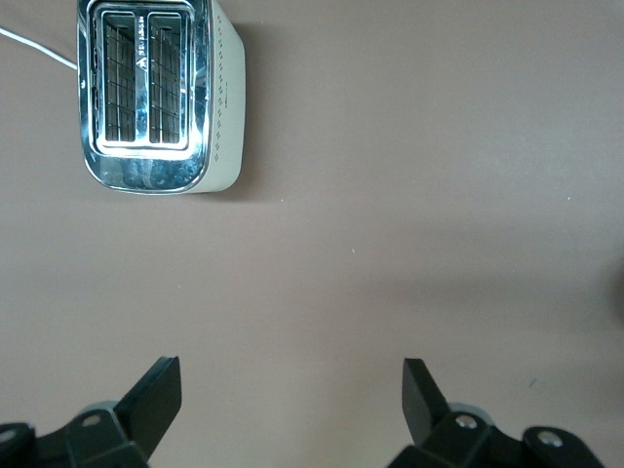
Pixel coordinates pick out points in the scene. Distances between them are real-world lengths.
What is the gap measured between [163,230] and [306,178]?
0.252m

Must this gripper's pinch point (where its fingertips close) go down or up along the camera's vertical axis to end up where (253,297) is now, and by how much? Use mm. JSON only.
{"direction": "down", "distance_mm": 37}

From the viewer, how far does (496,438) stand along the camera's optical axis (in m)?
0.104

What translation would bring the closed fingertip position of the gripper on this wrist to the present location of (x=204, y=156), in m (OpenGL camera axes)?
(-0.116, 0.155, -0.265)

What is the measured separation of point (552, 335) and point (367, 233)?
34.8 cm

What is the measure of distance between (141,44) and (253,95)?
0.637ft

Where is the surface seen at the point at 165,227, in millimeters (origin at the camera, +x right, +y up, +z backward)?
(-247, 17, -623)

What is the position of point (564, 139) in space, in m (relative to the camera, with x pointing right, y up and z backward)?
(0.380, 0.150, -0.571)

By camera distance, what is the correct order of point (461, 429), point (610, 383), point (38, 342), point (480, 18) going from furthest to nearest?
1. point (38, 342)
2. point (610, 383)
3. point (480, 18)
4. point (461, 429)

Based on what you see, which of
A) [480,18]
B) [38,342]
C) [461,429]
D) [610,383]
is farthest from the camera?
[38,342]

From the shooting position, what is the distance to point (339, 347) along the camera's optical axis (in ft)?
2.081

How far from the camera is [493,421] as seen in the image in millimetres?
637

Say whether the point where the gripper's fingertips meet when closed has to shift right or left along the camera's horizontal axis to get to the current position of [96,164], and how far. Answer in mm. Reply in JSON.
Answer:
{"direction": "left", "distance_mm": 245}

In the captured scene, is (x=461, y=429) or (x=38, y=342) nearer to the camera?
(x=461, y=429)

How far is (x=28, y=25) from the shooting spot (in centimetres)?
59.0

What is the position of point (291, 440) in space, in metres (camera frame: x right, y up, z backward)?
(-0.042, -0.356, -0.662)

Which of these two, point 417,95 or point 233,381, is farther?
point 233,381

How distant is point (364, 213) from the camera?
1.974 ft

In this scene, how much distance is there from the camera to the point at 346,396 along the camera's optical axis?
645 mm

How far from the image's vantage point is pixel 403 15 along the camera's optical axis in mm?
560

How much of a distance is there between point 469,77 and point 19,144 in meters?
0.727

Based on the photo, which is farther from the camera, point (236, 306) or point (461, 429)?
point (236, 306)

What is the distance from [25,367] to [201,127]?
0.581 m

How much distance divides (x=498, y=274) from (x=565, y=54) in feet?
1.126

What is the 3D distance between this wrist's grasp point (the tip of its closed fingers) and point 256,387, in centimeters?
53.4

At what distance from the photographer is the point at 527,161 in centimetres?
57.8

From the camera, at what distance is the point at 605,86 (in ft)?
1.830
